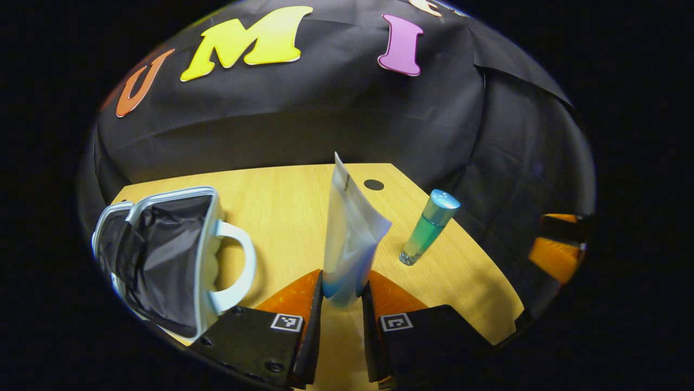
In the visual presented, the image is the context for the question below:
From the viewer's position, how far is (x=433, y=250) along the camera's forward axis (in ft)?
0.891

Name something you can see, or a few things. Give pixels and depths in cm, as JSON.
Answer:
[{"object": "wooden desk", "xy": [287, 217], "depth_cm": 30.3}]

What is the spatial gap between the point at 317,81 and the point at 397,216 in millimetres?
417

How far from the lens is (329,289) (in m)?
0.108

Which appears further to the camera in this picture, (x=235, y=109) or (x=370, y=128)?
(x=370, y=128)

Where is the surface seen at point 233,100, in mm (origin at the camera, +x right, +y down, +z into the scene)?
(-283, -276, 298)

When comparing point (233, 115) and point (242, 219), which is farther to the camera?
point (233, 115)

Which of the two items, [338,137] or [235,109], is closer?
[235,109]

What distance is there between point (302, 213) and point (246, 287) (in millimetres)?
196

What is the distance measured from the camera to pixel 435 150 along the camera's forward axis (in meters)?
0.569

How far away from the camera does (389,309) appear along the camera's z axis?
76mm

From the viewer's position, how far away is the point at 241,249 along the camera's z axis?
0.730 ft

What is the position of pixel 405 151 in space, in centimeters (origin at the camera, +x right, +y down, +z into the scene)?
(20.4, -17.8, 54.3)

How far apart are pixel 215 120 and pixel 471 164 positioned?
0.938 m

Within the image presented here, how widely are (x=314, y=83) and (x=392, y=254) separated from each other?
46.3 centimetres

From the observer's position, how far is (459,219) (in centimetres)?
67.3

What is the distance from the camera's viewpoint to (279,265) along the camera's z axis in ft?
0.707

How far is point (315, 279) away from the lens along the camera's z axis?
0.391 ft
